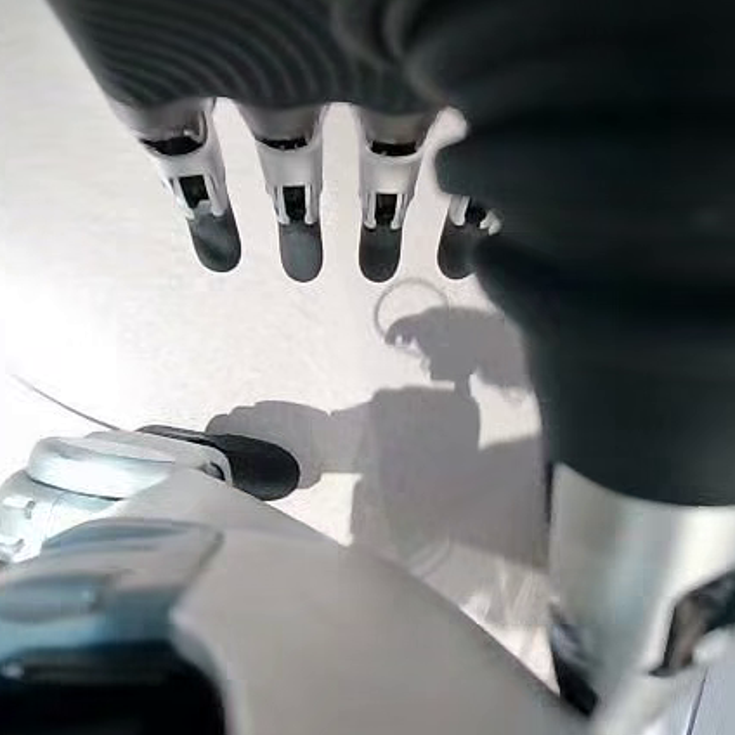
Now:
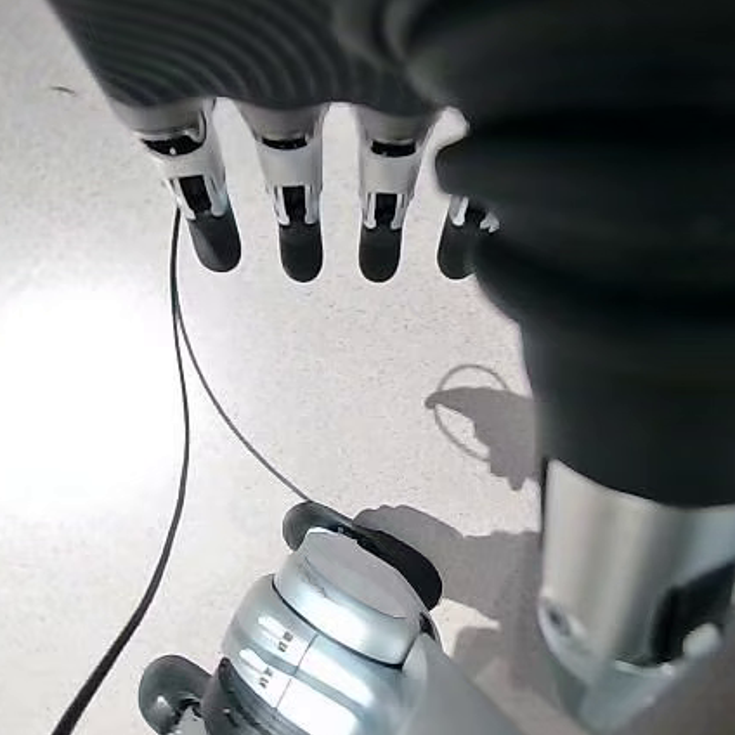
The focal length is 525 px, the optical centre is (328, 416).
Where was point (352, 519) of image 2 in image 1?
[200, 430]
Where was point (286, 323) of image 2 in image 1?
[58, 252]
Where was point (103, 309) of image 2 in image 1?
out of view
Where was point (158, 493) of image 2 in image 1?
out of view
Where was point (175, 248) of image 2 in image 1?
out of view
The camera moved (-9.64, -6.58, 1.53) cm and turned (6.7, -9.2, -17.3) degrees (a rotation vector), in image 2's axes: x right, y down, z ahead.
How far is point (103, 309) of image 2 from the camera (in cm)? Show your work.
Match in image 1: out of view, so can't triangulate
Depth by eye: about 62.4 cm
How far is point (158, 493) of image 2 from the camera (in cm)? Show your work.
Match in image 1: out of view, so can't triangulate
Depth by eye: about 61.1 cm
